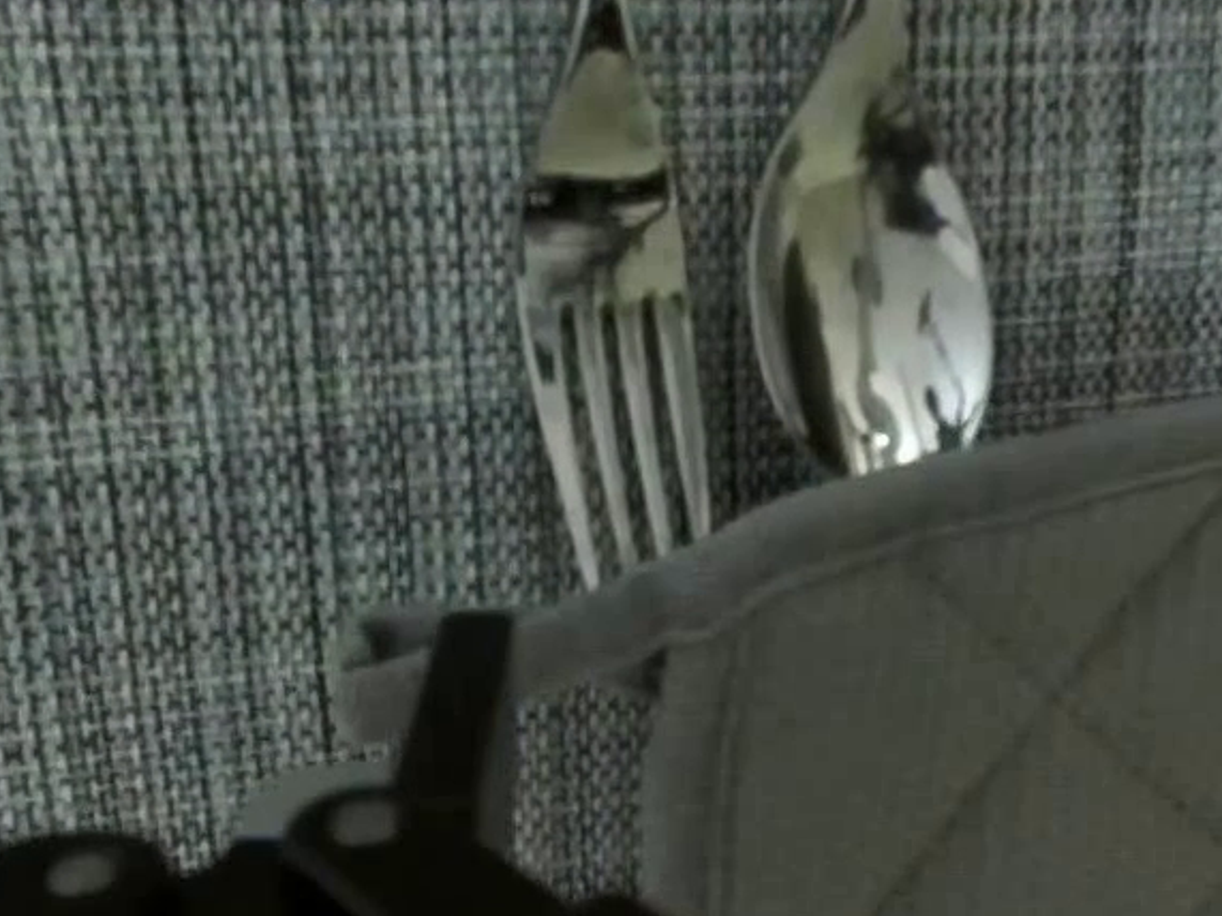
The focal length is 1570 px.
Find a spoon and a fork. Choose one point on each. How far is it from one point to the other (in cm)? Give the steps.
Spoon: pixel (867, 277), depth ≈ 19.6 cm
Fork: pixel (600, 219), depth ≈ 19.4 cm
Difference in the image plane ≈ 3.4 cm
Depth difference = 19.6 − 19.4 = 0.2 cm
Total distance = √(difference in the image plane² + depth difference²) = √(3.4² + 0.2²) = 3.4 cm
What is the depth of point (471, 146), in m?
0.19
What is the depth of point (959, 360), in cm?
19.8
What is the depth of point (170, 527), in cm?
19.2
